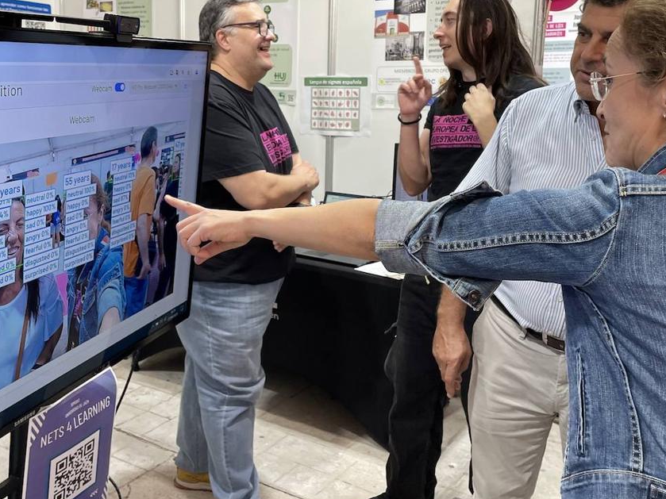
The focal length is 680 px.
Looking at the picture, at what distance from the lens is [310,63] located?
328cm

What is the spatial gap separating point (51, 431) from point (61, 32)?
55 centimetres

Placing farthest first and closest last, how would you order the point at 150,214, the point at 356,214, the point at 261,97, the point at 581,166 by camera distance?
1. the point at 261,97
2. the point at 581,166
3. the point at 150,214
4. the point at 356,214

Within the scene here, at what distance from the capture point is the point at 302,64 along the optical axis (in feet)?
10.8

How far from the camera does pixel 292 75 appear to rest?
10.9 feet

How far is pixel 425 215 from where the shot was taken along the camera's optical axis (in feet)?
2.81

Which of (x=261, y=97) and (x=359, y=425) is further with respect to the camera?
(x=359, y=425)

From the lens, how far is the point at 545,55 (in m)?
5.39

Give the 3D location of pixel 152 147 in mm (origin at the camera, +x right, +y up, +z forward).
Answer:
(-288, 163, 1062)

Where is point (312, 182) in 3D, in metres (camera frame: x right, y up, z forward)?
(-0.06, 0.20, 2.00)

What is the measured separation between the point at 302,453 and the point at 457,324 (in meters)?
1.21

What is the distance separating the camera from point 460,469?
260cm

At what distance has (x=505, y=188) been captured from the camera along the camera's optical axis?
1606mm

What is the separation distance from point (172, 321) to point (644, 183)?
835 millimetres

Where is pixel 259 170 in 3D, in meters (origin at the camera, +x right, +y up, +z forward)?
(-0.20, 0.21, 1.81)

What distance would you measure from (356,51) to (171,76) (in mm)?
2207

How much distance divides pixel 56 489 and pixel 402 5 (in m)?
2.56

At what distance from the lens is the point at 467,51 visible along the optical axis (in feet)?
6.68

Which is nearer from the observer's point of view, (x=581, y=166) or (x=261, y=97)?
(x=581, y=166)

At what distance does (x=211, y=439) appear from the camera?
1995 mm

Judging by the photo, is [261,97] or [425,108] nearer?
[261,97]

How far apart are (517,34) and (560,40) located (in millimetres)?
3594

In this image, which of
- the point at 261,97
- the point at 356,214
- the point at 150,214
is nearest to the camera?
the point at 356,214
